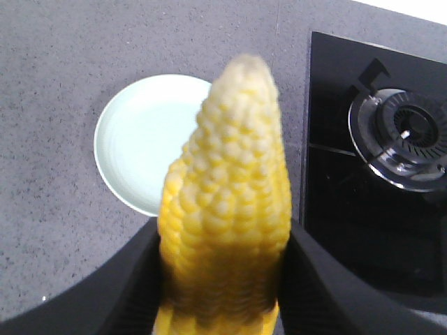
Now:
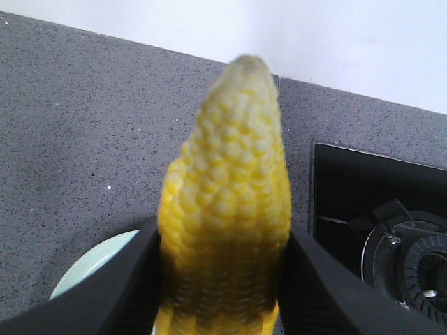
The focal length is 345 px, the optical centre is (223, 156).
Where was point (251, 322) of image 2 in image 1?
moved
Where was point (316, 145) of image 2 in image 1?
[313, 33]
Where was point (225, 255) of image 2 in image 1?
moved
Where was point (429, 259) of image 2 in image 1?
[404, 110]
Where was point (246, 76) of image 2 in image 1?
moved
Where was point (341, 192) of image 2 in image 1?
[333, 67]
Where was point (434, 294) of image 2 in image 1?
[407, 132]
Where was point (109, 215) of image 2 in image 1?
[143, 71]
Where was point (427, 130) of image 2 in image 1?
[407, 29]
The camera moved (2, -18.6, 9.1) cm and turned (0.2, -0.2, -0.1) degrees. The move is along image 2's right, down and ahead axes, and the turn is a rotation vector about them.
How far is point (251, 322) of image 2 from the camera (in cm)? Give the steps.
Match in image 1: it moved, so can't triangulate
Depth by eye ≈ 10.5 cm
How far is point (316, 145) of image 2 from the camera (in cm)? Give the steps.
Match in image 1: (313, 33)
Lens distortion: small
Corrected for the turn = (313, 33) rotated by (-0.2, 0.2, 0.1) degrees = (314, 34)
Parallax in y = 34 − 145 = -111 px
Pixels from centre = 34 − 156 = -122 px
Depth = (focal length × move down − pixels from centre × move ahead) ÷ parallax = (345 × (-18.6) − (-122) × 9.1) ÷ (-111) = (-6417 − (-1110.2)) ÷ (-111) = -5306.8 ÷ (-111) = 47.8 cm
